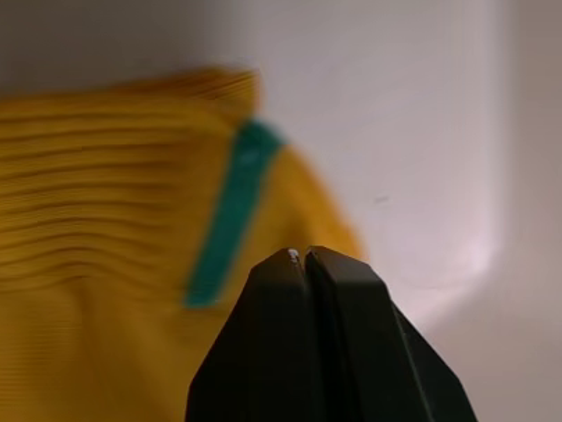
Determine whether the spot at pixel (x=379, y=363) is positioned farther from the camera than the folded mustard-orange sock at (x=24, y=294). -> no
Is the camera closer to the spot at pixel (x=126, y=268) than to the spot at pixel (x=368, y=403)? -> no
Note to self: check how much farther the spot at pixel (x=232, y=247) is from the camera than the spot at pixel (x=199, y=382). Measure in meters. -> 0.059 meters farther.
